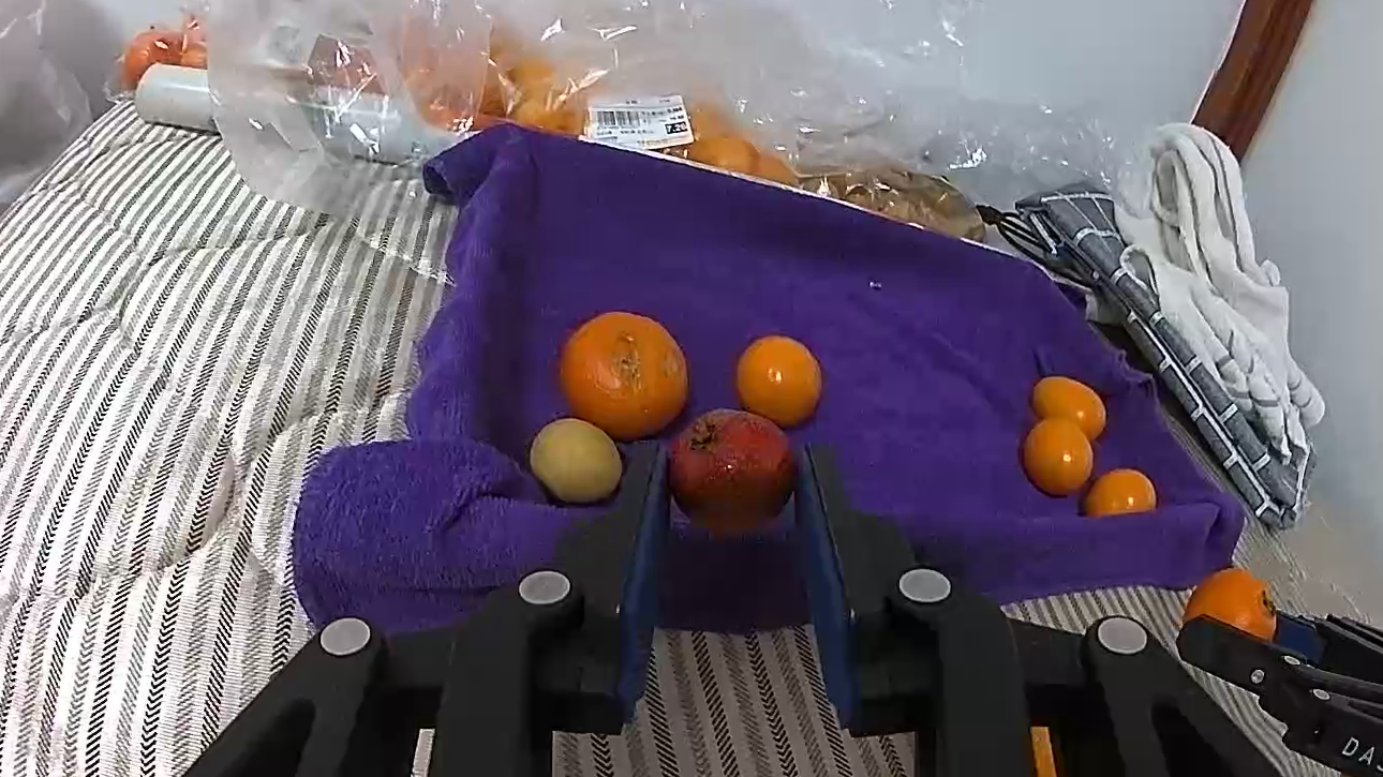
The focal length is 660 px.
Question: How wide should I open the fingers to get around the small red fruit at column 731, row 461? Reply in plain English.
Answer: Best guess: 22 mm.

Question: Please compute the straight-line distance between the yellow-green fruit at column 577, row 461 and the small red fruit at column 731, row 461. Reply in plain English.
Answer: Roughly 73 mm.

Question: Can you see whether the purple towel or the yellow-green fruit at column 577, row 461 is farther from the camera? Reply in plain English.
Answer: Farther: the purple towel

